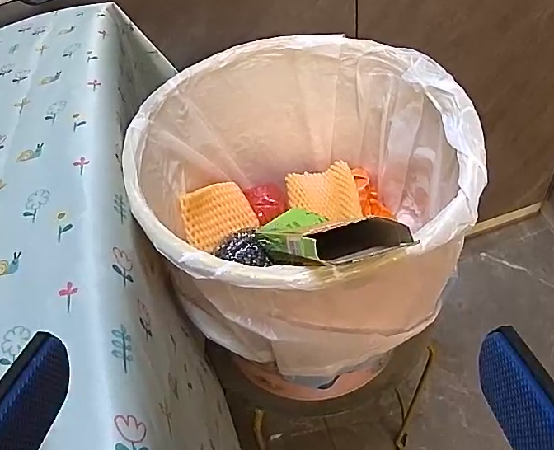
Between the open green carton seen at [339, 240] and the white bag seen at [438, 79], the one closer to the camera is the open green carton.
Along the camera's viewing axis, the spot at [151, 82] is 55.6 cm out.
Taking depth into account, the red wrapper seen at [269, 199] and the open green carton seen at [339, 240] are 22.6 cm apart.
